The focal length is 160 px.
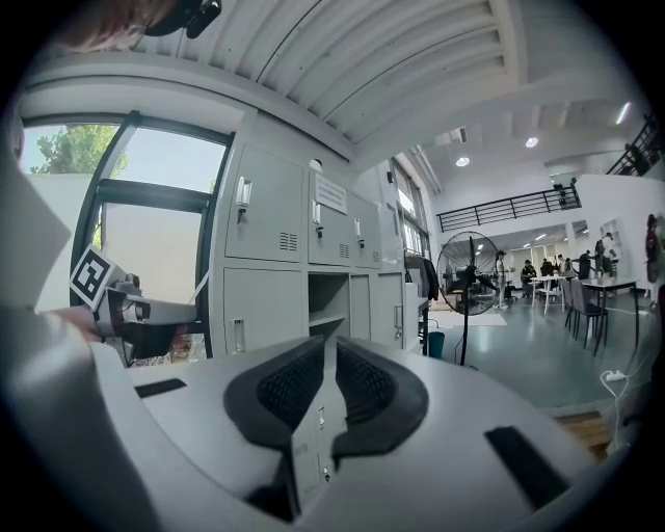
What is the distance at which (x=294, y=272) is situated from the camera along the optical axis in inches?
21.62

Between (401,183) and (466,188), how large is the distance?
2.819 metres

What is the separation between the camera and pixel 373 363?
0.076m

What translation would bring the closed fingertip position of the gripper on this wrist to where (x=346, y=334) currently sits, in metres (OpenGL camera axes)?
(0.087, -0.318, -0.654)

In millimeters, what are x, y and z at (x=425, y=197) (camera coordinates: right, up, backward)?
(3559, 2407, -5144)

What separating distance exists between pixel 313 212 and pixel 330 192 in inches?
6.89

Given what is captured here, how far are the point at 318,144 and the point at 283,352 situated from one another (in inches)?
69.94

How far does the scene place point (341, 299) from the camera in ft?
2.651

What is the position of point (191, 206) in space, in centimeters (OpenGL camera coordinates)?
(-96.9, 38.8, -84.6)

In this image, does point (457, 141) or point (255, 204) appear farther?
point (457, 141)

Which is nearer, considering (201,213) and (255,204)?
(255,204)

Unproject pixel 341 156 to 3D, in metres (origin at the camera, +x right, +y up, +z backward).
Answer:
(0.119, 1.200, -1.585)

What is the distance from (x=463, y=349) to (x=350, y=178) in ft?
7.196

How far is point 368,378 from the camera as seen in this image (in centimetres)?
7.7

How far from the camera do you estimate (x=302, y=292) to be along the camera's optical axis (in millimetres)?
563

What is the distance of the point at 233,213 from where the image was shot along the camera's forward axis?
0.423 meters

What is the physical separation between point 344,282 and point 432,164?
5860 millimetres

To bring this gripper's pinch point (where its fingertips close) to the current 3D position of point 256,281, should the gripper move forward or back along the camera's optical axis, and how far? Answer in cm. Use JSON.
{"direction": "forward", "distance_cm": 34.7}

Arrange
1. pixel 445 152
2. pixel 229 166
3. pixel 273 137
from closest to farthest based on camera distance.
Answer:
pixel 229 166
pixel 273 137
pixel 445 152

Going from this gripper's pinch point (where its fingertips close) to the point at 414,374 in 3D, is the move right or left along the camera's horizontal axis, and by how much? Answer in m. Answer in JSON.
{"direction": "right", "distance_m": 0.046}

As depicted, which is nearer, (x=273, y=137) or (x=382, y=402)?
(x=382, y=402)

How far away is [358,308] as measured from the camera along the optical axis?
723 millimetres

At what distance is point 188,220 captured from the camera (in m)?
0.846

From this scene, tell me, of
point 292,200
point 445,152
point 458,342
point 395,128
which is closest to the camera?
point 292,200

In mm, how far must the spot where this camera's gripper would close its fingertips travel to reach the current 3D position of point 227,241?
434

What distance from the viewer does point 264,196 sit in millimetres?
497

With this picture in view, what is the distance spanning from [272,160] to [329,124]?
4.458 ft
